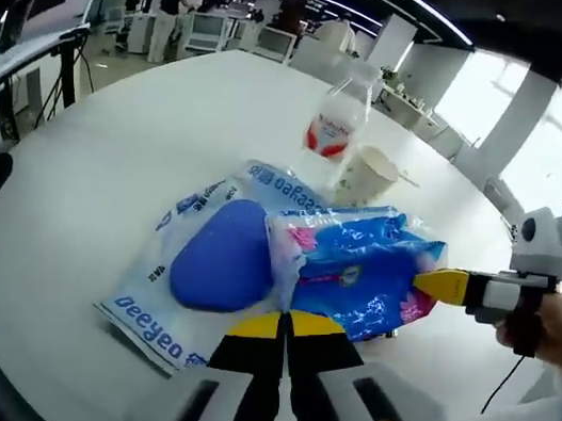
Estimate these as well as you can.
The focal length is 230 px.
(1) At what distance from the camera does the spot at pixel (435, 160) appear (centimeters)?
Solution: 78.9 cm
(2) At what distance from the camera does the flat packet at (167, 301) appear (centimeters)?
Solution: 14.1 cm
(3) At what distance from the camera does the spot at pixel (154, 276) appear (centimeters)?
Solution: 14.5 cm
(4) At what distance from the camera does the spot at pixel (429, 316) appear (centimeters)?
Solution: 22.5 cm
